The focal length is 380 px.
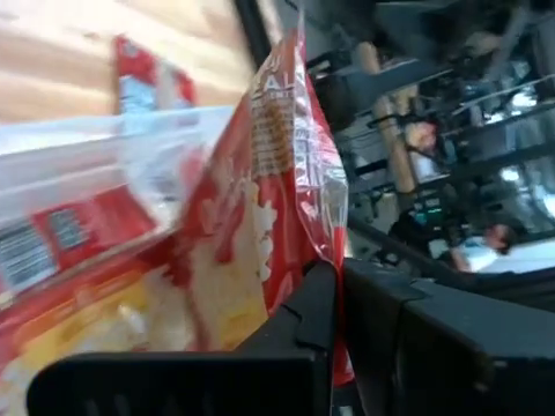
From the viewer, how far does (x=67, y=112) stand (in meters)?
0.35

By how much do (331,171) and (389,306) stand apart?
2.07 inches

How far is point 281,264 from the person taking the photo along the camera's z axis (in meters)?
0.11

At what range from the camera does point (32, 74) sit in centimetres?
33.4

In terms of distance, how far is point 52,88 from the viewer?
0.35 m

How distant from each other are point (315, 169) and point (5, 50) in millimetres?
336

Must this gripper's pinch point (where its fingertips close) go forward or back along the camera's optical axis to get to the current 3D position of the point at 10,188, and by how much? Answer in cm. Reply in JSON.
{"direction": "forward", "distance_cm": 17.9}

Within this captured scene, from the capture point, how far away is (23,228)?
0.931 ft

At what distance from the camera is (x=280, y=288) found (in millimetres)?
111

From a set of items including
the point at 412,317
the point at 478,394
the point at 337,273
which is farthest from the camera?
the point at 337,273

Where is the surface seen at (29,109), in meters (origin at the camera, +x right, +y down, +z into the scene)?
(-0.204, -0.082, 0.320)

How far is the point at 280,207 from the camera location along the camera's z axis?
0.11 metres

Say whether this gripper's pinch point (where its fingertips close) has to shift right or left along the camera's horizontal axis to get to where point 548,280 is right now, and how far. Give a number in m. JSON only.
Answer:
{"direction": "right", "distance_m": 0.410}

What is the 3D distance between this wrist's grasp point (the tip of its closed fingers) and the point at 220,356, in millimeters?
76

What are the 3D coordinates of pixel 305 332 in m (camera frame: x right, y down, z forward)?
(0.005, 0.021, 0.063)

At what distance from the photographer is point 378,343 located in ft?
0.22

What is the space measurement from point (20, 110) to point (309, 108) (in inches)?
11.72

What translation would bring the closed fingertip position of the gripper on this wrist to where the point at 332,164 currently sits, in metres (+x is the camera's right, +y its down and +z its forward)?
(-0.001, -0.033, 0.001)

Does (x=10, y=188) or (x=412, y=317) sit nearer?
(x=412, y=317)

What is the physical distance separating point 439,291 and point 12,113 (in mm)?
347

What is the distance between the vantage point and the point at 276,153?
0.12 meters

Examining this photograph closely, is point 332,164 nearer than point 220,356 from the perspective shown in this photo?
No

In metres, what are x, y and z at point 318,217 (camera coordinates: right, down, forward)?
(0.012, 0.003, 0.106)

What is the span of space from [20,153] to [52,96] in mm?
70

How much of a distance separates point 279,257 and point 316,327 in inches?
1.91

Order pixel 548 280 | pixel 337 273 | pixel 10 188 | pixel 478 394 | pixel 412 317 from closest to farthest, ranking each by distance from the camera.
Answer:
1. pixel 478 394
2. pixel 412 317
3. pixel 337 273
4. pixel 10 188
5. pixel 548 280
